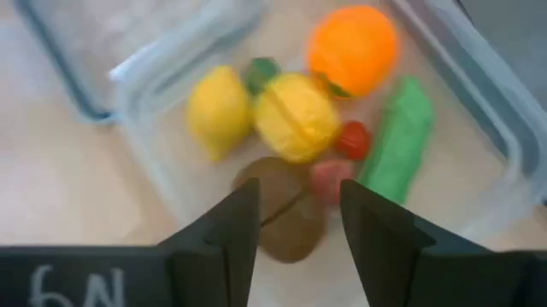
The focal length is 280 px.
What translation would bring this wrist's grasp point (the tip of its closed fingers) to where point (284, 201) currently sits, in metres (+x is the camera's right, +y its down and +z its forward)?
(-0.004, 0.009, 0.044)

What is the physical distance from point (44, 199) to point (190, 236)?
0.24 metres

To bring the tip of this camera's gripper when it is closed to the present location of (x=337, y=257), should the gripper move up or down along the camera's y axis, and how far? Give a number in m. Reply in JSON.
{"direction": "down", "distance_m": 0.055}

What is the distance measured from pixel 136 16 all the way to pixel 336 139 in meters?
0.18

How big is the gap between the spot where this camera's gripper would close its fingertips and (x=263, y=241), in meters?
0.06

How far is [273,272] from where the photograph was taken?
0.20 m

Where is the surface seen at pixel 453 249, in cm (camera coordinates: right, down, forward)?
(3.8, 2.1, 5.8)

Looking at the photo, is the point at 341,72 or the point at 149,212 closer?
the point at 341,72

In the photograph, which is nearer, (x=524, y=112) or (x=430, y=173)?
(x=524, y=112)

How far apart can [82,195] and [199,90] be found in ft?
0.47

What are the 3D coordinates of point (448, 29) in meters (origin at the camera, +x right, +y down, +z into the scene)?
(0.106, -0.074, 0.165)

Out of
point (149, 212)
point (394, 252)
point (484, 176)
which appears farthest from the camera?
point (149, 212)

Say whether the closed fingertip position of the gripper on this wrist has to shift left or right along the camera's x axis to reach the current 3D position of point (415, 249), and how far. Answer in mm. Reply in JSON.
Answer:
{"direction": "right", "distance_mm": 21}

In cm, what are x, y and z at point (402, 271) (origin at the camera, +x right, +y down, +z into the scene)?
(3.1, 2.8, 6.5)

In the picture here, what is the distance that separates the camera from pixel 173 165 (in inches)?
8.44

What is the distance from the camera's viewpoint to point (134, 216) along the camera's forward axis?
216 millimetres

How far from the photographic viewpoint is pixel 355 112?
196 millimetres

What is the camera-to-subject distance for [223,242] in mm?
62

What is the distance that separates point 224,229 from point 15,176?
10.35 inches

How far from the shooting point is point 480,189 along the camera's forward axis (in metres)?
0.18

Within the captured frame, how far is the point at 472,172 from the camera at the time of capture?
0.609 feet

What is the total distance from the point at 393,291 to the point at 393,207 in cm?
2.2

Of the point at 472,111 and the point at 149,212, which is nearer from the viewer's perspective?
the point at 472,111

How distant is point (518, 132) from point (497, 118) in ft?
0.05

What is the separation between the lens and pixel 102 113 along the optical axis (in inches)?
8.53

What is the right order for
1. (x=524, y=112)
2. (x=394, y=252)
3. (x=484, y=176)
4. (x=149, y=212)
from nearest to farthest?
(x=394, y=252), (x=524, y=112), (x=484, y=176), (x=149, y=212)

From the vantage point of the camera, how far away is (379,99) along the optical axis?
19.5 cm
